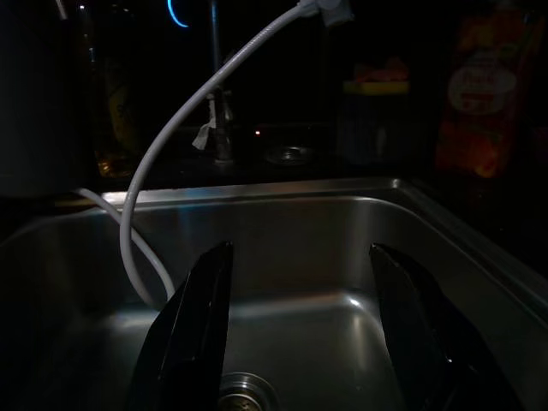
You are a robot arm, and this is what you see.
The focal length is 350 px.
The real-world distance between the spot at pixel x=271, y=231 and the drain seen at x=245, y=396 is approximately 8.2 inches.
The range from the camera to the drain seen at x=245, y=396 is 16.7 inches.
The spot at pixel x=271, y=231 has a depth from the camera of 19.4 inches.
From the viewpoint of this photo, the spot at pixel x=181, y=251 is 19.1 inches away.
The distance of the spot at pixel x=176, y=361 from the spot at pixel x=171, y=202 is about 16.8 inches.
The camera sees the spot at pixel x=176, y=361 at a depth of 2.5 inches.
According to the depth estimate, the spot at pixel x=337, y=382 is 17.1 inches from the camera.
